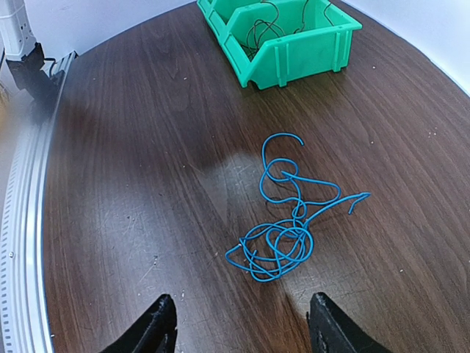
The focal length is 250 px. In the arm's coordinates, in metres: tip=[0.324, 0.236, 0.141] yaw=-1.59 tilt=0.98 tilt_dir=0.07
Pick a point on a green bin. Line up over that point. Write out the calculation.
Green bin: at (311, 44)
Where the gripper would land: (263, 311)
Error right in the picture ≈ 0.087 m
Error up in the picture ≈ 0.284 m
Picture right, in the arm's axes = (cos(yaw), sin(yaw)) = (cos(-1.59), sin(-1.59)) = (-0.019, -1.000)
Picture up, in the arm's axes = (-sin(yaw), cos(yaw)) = (1.000, -0.019)
Move = error right * picture right + error up * picture up = 0.087 * (-0.019, -1.000) + 0.284 * (1.000, -0.019) = (0.282, -0.092) m
New position = tip + move = (0.324, 0.236) + (0.282, -0.092) = (0.606, 0.144) m
Distance to move = sqrt(0.282^2 + (-0.092)^2) = 0.297 m
Lined up before the move (within 0.02 m)? 0.297 >= 0.02, so no
